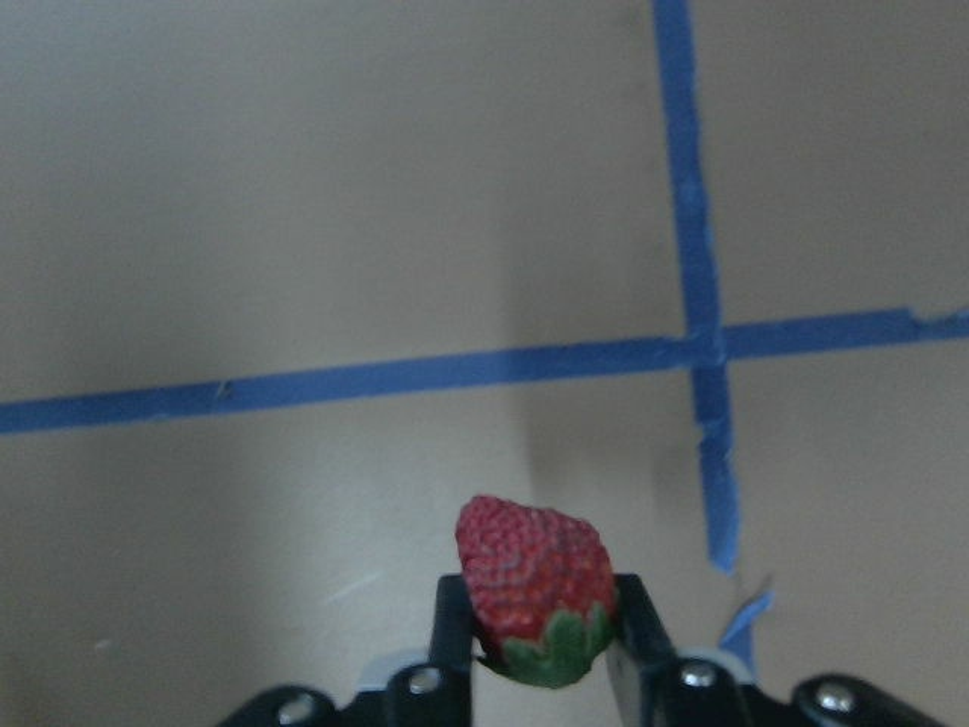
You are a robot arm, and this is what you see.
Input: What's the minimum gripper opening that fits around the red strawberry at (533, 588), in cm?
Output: ~2.9cm
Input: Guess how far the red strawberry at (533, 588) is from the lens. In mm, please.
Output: ~136mm
